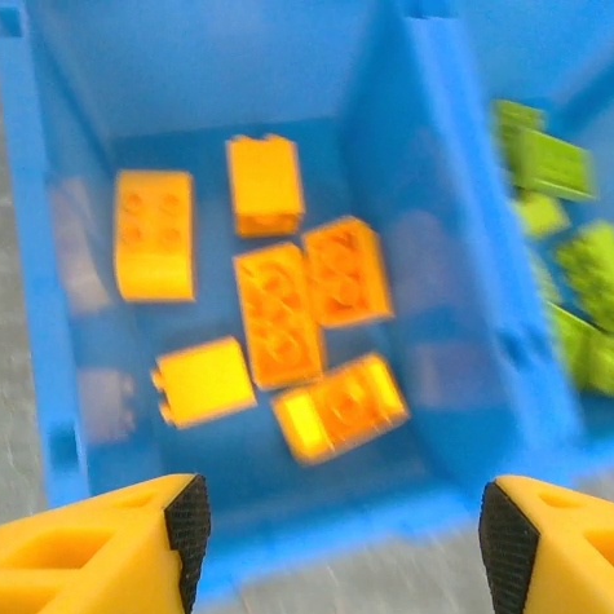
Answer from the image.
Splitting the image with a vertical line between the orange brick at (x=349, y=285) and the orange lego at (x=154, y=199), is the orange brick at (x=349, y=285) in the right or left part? right
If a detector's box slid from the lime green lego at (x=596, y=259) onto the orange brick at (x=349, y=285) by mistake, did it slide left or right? left
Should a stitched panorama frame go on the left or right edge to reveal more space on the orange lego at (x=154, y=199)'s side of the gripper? left
